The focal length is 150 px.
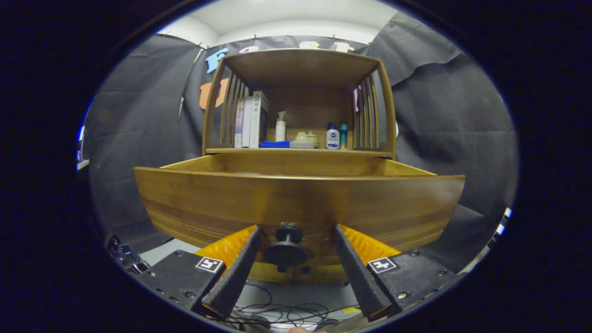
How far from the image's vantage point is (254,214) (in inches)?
5.72

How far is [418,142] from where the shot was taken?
68.8cm

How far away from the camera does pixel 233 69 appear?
0.41 metres

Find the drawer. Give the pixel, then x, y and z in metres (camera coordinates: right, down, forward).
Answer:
[300,203], at (0.000, 0.040, 0.142)

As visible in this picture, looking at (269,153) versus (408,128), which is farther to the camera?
(408,128)

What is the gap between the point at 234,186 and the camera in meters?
0.14

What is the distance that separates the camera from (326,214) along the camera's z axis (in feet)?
0.47

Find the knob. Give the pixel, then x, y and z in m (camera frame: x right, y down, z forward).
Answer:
[285, 249], at (-0.013, 0.082, 0.111)

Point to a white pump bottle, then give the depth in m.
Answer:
[280,127], 0.673 m

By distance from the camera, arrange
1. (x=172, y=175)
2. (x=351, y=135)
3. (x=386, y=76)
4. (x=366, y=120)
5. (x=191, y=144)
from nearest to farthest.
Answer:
(x=172, y=175)
(x=386, y=76)
(x=366, y=120)
(x=351, y=135)
(x=191, y=144)

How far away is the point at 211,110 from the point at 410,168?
1.814 ft

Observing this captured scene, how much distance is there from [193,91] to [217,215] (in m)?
1.38

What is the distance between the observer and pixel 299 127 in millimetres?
717

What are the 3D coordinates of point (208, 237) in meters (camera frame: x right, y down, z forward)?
(-0.126, 0.110, 0.153)

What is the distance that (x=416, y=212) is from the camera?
0.15m

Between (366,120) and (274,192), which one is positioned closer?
(274,192)

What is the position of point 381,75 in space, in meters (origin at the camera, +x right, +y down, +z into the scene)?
(0.282, -0.370, 0.357)

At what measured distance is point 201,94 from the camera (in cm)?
88.6

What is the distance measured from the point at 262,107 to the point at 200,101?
803 mm

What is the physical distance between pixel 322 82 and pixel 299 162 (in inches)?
19.51
